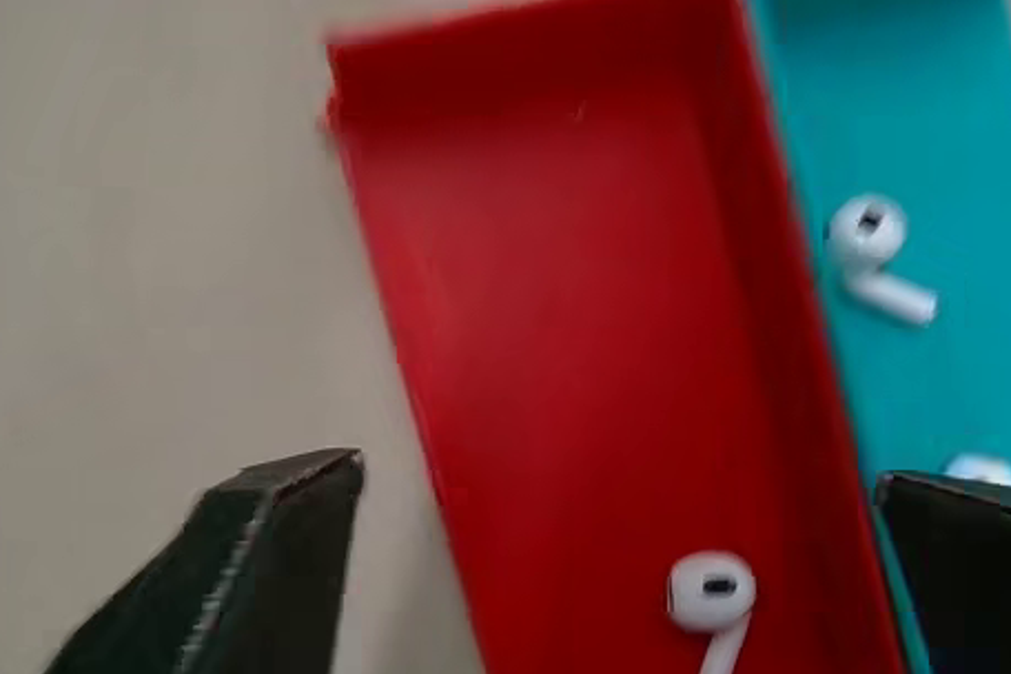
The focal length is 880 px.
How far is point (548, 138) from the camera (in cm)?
17.3
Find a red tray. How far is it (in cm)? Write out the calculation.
Location: (566, 178)
Edge pixels: (431, 463), (830, 359)
Size in the image = sqrt((830 - 431)^2 + (463 - 359)^2) = 412 px
Actual size: about 7.8 cm
Distance = focal length * actual size / size in the image = 880 * 7.8 / 412 = 16.7 cm
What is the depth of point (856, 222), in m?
0.180
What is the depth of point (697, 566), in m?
0.173
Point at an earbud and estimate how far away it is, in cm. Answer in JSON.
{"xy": [710, 584], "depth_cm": 17.5}
